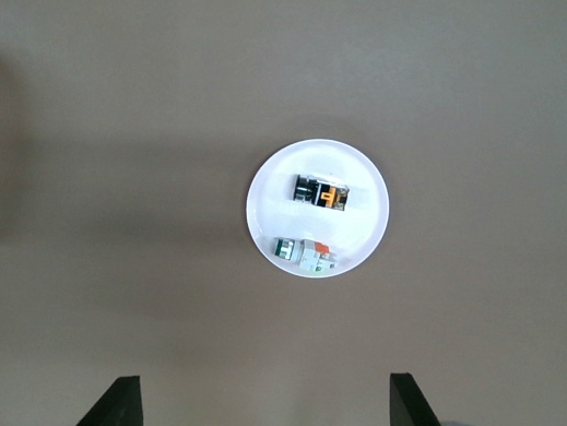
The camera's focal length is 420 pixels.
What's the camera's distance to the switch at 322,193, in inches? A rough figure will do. 21 inches
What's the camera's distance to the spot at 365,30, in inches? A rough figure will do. 20 inches
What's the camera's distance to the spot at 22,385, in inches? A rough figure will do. 25 inches
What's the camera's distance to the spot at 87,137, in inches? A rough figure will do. 21 inches
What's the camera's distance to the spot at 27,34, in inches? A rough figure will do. 20 inches
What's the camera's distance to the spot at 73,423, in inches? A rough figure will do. 26 inches
